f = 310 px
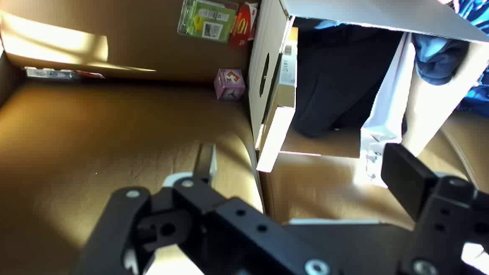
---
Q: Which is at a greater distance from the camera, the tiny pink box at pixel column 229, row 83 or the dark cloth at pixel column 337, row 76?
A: tiny pink box
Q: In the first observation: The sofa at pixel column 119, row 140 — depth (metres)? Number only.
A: 0.668
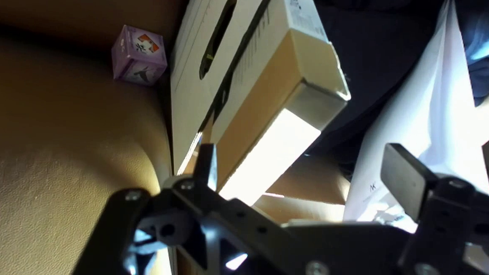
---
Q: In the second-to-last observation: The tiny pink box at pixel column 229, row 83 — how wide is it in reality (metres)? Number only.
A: 0.084
